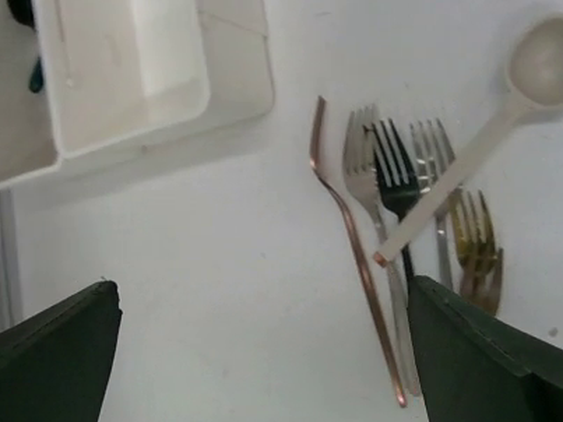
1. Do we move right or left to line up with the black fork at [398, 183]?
right
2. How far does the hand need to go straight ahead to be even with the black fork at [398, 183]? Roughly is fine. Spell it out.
one hundred sixty-two millimetres
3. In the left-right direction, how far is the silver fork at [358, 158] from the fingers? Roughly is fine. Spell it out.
right: fifty-seven millimetres
